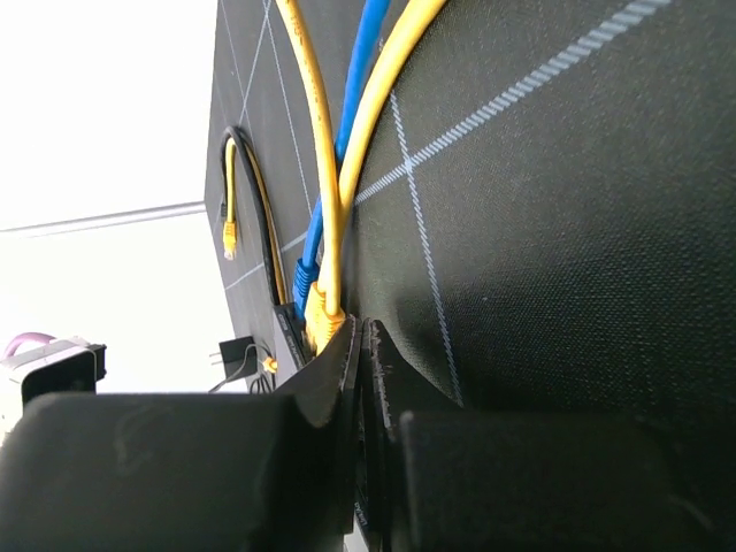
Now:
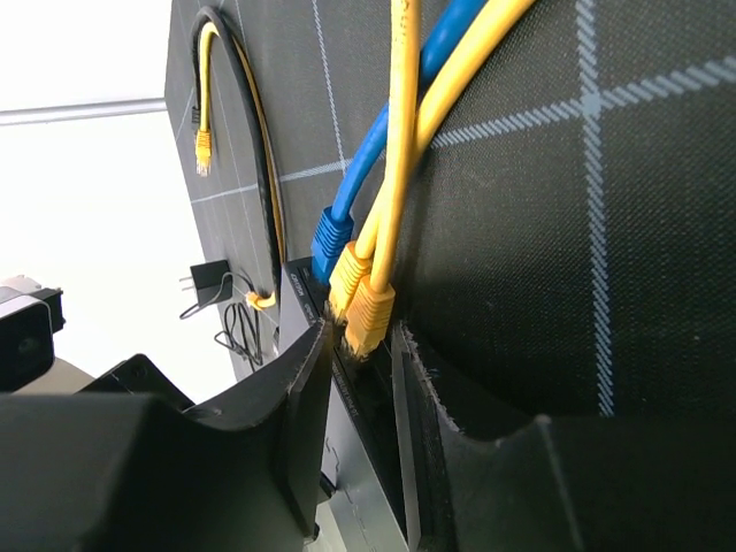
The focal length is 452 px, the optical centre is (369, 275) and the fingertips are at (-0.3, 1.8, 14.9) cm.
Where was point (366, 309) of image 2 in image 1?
[326, 330]
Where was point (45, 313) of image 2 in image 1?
[92, 361]
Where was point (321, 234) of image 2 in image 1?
[297, 279]
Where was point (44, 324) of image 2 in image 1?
[90, 371]
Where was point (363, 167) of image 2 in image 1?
[318, 224]
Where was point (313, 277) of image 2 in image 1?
[295, 316]
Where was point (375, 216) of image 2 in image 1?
[325, 256]
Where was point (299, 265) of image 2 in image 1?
[285, 307]
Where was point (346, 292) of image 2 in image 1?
[314, 321]
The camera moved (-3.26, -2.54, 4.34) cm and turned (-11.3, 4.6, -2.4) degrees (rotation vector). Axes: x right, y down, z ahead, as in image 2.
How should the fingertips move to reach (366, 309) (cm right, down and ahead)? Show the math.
Same point in image 1: (326, 330)
Lens distortion: small
Without the rotation = (326, 330) rotated by (11.3, -4.6, 2.4) degrees = (289, 238)
Parallax in x = 289 - 366 = -77 px
Pixels from centre = 289 - 369 = -80 px
Depth = (focal length × move right - pixels from centre × move ahead) / parallax = (452 × (-3.26) - (-80) × 4.34) / (-77) = (-1473.52 - (-347.2)) / (-77) = -1126.32 / (-77) = 14.6 cm
Right of the camera = (x - centre x) × depth / focal length = (366 - 369) × 14.6 / 452 = -0.1 cm
Down from the camera = (y - centre y) × depth / focal length = (309 - 275) × 14.6 / 452 = 1.1 cm
Offset = (right, down, depth) - fingertips = (-0.1, 1.1, 14.6) - (-0.3, 1.8, 14.9) = (0.2, -0.7, -0.3) cm
Between the fingers? yes
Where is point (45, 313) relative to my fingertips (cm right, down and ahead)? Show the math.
Same point in image 1: (92, 361)
Lens distortion: small
Without the rotation = (92, 361) rotated by (11.3, -4.6, 2.4) degrees = (43, 260)
Parallax in y = 260 - 313 = -53 px
Pixels from centre = 260 - 275 = -15 px
Depth = (focal length × move down - pixels from centre × move ahead) / parallax = (452 × (-2.54) - (-15) × 4.34) / (-53) = (-1148.08 - (-65.1)) / (-53) = -1082.98 / (-53) = 20.4 cm
Right of the camera ≈ -14.8 cm
Down from the camera ≈ 1.7 cm
Offset = (right, down, depth) - fingertips = (-14.8, 1.7, 20.4) - (-0.3, 1.8, 14.9) = (-14.5, -0.1, 5.5) cm
Between the fingers? no
